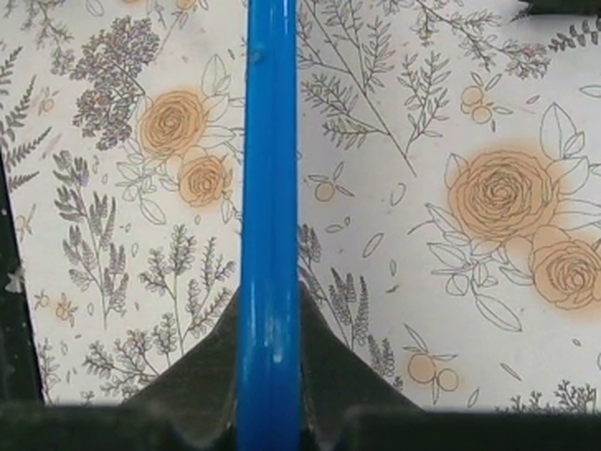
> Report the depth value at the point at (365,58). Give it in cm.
Around 30.9 centimeters.
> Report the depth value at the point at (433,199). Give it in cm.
Around 27.6 centimeters.
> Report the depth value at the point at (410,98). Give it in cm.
Around 29.5 centimeters.
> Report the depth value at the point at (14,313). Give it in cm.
Around 33.9 centimeters.
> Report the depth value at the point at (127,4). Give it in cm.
Around 37.9 centimeters.
